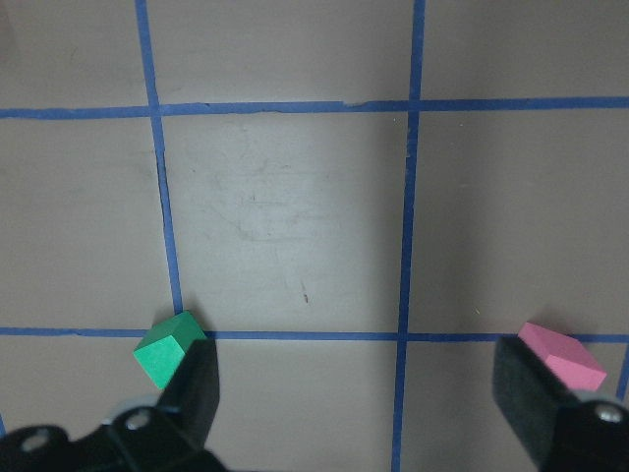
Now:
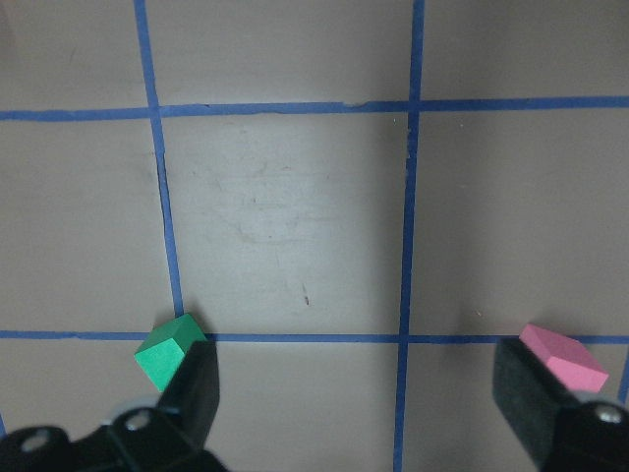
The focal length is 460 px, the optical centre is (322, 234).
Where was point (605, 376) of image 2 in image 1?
[604, 374]
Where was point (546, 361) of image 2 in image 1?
[545, 359]
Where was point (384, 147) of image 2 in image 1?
[384, 145]
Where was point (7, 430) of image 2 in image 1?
[7, 429]
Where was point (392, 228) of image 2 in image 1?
[391, 227]
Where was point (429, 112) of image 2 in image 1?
[430, 112]
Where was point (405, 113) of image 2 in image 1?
[405, 113]
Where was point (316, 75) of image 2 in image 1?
[316, 73]
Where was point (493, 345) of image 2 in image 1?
[493, 343]
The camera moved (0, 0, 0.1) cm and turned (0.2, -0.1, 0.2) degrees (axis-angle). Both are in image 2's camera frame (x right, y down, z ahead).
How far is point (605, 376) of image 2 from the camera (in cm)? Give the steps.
Same point in image 1: (604, 374)
Lens distortion: small
Without the rotation = (604, 374) rotated by (-0.2, 0.1, -0.2) degrees = (606, 375)
Shift in x = 606 - 605 = 1 px, too small to triangulate
Estimated depth: about 41.7 cm
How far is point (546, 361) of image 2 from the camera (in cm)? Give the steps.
Same point in image 1: (545, 359)
Lens distortion: small
Without the rotation = (545, 359) rotated by (-0.2, 0.1, -0.2) degrees = (547, 360)
Shift in x = 547 - 546 = 1 px, too small to triangulate
Estimated depth: about 42.0 cm
